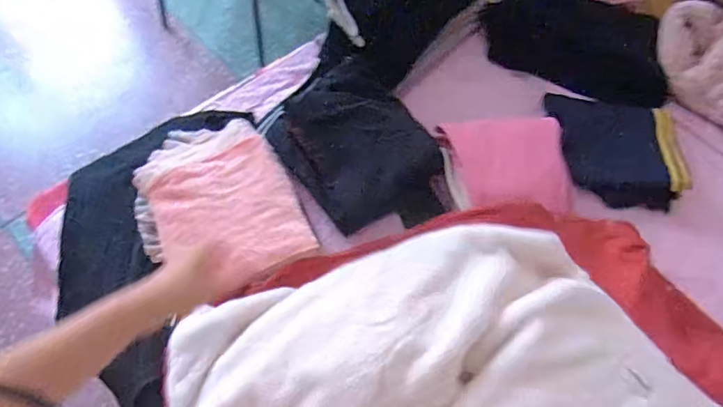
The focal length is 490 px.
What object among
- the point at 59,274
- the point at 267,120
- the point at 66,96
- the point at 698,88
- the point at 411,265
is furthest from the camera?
the point at 66,96

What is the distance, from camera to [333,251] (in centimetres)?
92.6

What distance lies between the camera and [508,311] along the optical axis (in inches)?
28.84

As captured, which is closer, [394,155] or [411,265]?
[411,265]

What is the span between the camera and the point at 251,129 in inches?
38.50

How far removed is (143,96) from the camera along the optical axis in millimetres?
1637

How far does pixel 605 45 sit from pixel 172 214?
110.2cm

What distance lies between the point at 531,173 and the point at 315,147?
0.409 m

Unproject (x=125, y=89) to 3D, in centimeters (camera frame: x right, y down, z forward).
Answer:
(-79.9, -38.5, 164.7)

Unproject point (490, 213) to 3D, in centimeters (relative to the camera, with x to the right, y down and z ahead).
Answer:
(22.5, 1.8, 85.0)

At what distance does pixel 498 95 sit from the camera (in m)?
1.144

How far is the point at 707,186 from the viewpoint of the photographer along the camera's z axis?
1.042m

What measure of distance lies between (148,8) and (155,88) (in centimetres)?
33.4

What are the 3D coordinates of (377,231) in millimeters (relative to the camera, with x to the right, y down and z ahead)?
(30, 55, 946)

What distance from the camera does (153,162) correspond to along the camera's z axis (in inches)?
35.88

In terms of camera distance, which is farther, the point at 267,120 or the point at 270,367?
the point at 267,120

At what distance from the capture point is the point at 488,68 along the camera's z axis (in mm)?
1191

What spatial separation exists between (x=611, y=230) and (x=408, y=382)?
469 millimetres

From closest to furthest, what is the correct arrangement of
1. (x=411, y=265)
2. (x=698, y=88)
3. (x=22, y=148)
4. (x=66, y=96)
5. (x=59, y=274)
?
(x=411, y=265) < (x=59, y=274) < (x=698, y=88) < (x=22, y=148) < (x=66, y=96)

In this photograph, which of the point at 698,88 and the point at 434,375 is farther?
the point at 698,88

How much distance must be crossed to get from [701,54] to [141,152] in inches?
52.18

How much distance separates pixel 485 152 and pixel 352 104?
0.276 metres

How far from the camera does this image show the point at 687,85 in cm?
119.2
